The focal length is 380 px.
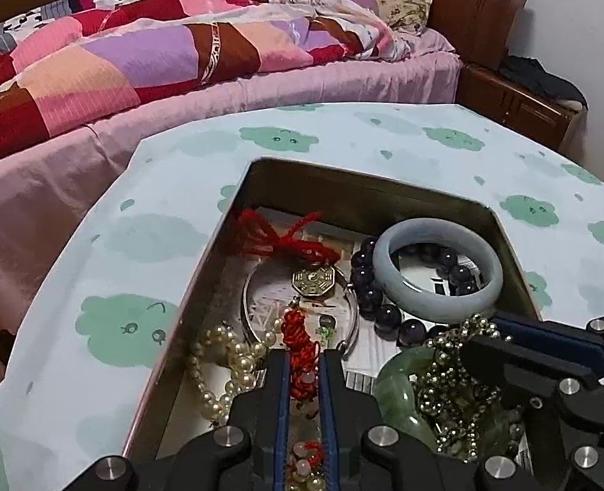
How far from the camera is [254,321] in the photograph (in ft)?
0.592

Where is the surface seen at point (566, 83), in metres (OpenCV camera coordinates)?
(1.220, -0.763, 1.348)

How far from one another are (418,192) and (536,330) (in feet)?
0.380

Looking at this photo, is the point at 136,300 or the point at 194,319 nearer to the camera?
the point at 194,319

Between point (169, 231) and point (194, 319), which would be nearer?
point (194, 319)

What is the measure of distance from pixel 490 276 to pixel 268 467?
159 millimetres

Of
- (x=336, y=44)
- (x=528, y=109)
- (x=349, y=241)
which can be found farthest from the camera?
(x=528, y=109)

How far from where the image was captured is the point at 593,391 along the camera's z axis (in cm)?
8.7

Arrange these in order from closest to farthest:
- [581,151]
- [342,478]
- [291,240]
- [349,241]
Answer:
[342,478] < [291,240] < [349,241] < [581,151]

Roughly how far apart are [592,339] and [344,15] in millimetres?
1469

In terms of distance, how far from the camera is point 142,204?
236 millimetres

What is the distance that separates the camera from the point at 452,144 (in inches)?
14.49

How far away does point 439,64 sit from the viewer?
138.2 cm

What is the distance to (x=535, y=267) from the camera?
0.247 metres

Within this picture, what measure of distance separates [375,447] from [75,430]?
4.78 inches

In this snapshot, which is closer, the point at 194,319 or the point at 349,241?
the point at 194,319

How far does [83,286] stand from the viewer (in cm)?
18.0

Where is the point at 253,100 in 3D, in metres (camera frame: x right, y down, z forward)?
(-0.116, -0.347, 0.866)

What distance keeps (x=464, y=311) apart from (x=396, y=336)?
3.6cm

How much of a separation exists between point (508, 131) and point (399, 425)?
1.445ft

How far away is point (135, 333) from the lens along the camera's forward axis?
6.38 inches

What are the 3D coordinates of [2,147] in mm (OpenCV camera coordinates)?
(-550, -187, 532)

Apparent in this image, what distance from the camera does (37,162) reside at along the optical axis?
563 millimetres
